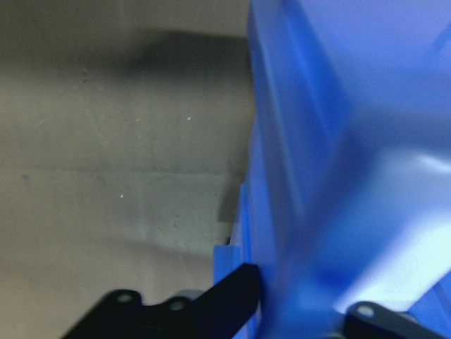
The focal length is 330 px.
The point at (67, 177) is 0.0 cm above the work surface.
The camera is 23.1 cm above the work surface.
